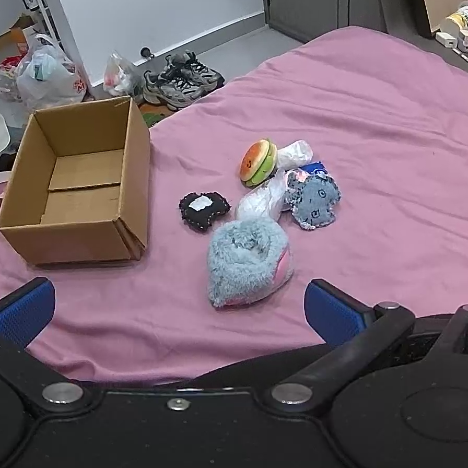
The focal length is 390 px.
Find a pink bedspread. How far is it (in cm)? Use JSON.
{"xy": [461, 204], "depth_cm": 38.1}
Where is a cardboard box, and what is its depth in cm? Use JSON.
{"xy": [75, 202], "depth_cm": 52.2}
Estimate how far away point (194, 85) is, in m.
1.34
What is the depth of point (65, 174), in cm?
55.6
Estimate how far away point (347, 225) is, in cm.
41.0
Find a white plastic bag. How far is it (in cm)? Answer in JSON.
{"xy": [49, 82], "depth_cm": 134.2}
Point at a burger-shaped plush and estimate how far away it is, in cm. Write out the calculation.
Pixel: (261, 157)
Opposite edges: (246, 185), (271, 142)
Apparent span = sqrt((271 - 246)**2 + (185 - 142)**2) = 50 px
True span ~ 6.0 cm
Depth = focal length * true span / apparent span = 390 * 6.0 / 50 = 46.8 cm
